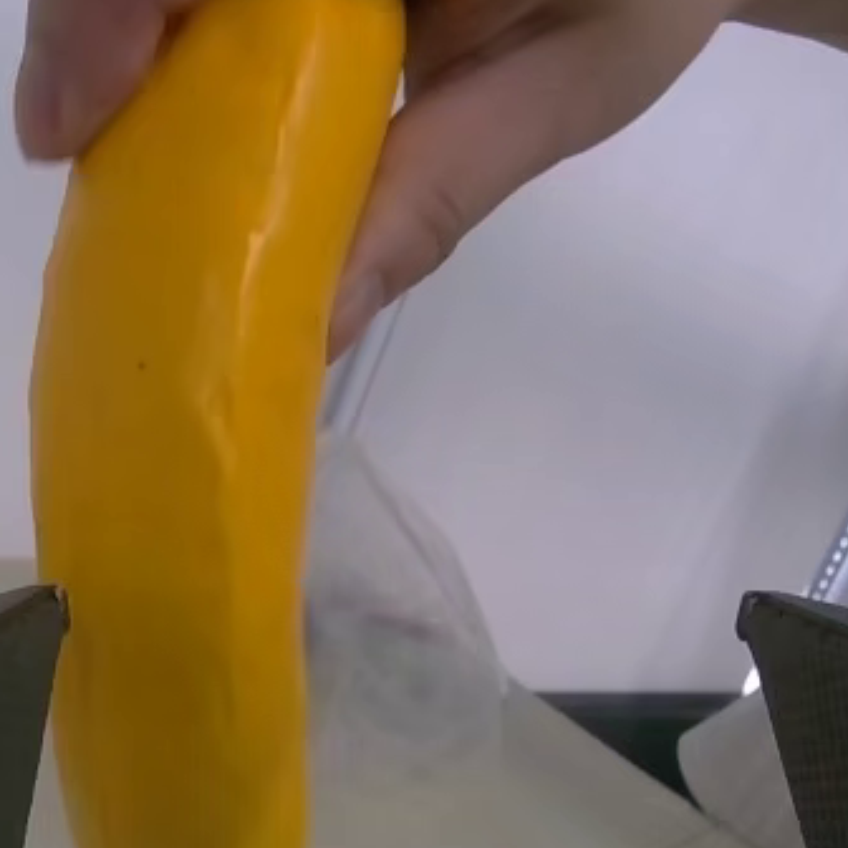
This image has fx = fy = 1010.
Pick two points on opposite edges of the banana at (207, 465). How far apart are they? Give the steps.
Real size ≈ 3.1 cm
Endpoints: (31, 444), (309, 478)
Size in the image = √((309 - 31)² + (478 - 444)²) = 280 px
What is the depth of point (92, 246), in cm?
10.3
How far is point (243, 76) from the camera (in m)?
0.102
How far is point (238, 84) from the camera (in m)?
0.102
